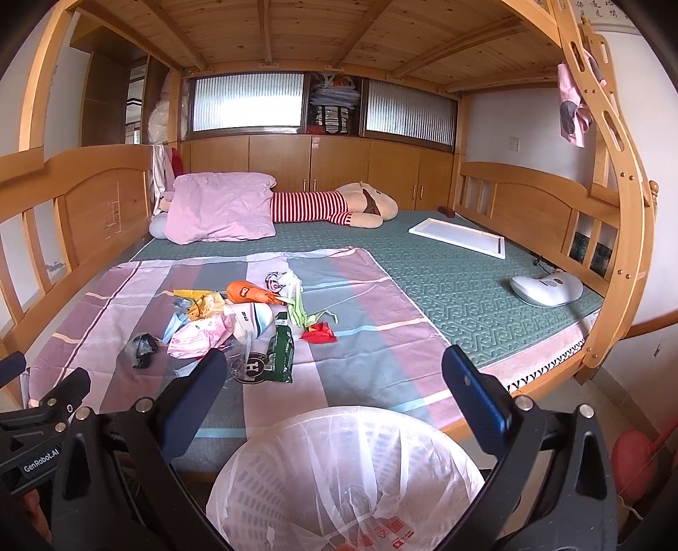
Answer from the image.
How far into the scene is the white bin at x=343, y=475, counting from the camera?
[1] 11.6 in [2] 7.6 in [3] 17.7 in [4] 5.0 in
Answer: 1
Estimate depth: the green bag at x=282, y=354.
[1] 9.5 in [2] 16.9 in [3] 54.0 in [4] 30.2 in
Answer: 2
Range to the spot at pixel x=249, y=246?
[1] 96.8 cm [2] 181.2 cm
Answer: 1
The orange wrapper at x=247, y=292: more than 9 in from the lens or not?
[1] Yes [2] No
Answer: 1
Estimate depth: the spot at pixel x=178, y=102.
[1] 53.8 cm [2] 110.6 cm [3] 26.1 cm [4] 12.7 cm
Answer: 2
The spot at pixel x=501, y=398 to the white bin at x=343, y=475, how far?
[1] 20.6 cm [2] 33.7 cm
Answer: 2
